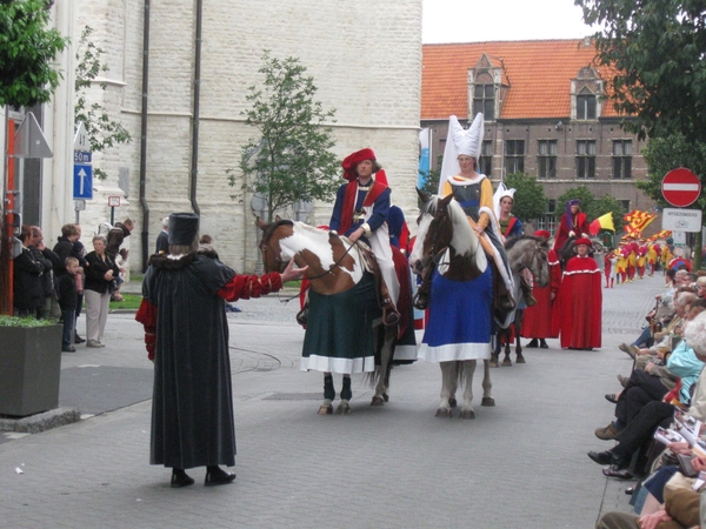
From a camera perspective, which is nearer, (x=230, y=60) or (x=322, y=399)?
(x=322, y=399)

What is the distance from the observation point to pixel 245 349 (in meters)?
18.1

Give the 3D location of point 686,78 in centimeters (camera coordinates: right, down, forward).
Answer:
(459, -257, 1680)

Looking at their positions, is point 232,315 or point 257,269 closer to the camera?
point 232,315

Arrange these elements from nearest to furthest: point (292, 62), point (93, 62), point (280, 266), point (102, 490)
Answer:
point (102, 490), point (280, 266), point (93, 62), point (292, 62)

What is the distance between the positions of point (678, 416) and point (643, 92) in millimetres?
12382

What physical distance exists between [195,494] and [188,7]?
3885cm

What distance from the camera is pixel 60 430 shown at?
1036cm

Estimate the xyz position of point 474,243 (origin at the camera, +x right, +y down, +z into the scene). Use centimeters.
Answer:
(110, -19, 1099)

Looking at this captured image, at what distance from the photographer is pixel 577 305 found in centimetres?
1906

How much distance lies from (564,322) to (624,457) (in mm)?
11251

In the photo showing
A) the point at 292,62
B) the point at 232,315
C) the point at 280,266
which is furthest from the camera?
the point at 292,62

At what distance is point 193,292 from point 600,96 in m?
12.7

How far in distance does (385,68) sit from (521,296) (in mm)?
31800

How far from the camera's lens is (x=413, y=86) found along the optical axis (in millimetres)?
47094

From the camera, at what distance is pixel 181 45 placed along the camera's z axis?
1762 inches

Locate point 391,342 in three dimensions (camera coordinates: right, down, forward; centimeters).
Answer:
(36, 75, 1163)

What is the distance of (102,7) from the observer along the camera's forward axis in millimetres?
39344

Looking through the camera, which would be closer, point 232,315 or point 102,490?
point 102,490

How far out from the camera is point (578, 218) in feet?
64.2

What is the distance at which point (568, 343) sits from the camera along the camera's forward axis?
19172 mm

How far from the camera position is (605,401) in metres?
12.6

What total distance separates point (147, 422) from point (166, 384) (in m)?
3.17
